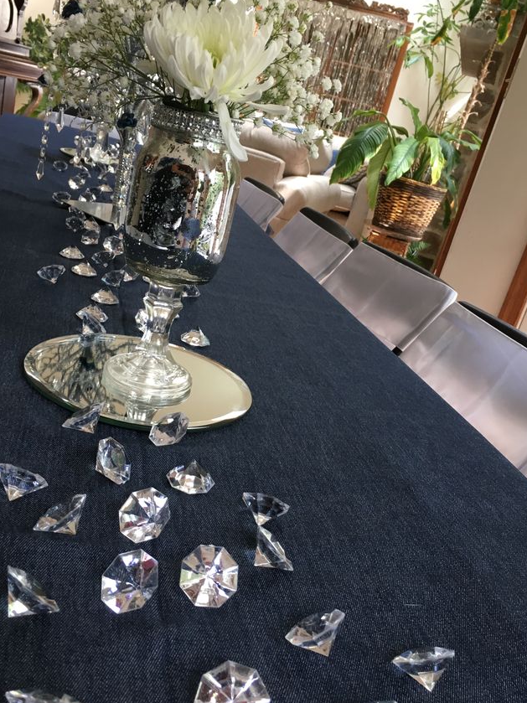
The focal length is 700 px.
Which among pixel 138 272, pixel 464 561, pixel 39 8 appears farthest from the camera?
pixel 39 8

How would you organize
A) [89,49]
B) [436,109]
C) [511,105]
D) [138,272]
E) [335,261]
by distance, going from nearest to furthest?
[138,272]
[89,49]
[335,261]
[511,105]
[436,109]

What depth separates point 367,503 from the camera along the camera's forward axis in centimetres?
71

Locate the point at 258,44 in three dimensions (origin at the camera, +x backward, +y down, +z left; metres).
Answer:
(-0.65, -0.28, 0.00)

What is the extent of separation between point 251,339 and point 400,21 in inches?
354

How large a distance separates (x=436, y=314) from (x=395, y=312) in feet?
0.49

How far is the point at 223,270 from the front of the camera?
1532mm

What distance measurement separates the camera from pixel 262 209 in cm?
296

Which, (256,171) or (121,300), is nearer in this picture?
(121,300)

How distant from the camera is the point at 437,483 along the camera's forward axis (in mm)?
796

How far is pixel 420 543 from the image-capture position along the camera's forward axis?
2.18 feet

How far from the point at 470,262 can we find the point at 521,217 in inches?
15.6

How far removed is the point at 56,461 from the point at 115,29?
2.22 ft

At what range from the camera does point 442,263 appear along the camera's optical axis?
4469 mm

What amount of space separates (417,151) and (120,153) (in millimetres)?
3204

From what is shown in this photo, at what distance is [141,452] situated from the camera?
69 cm

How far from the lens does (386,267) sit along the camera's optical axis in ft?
6.32

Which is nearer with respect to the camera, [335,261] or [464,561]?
[464,561]

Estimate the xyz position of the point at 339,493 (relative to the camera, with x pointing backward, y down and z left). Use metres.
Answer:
(-0.71, 0.14, -0.08)

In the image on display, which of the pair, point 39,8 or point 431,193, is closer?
point 431,193

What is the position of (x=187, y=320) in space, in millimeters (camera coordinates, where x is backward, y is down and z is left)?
(-1129, -50, 123)

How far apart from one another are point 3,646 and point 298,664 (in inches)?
7.6

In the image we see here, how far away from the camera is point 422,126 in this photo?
4450 mm
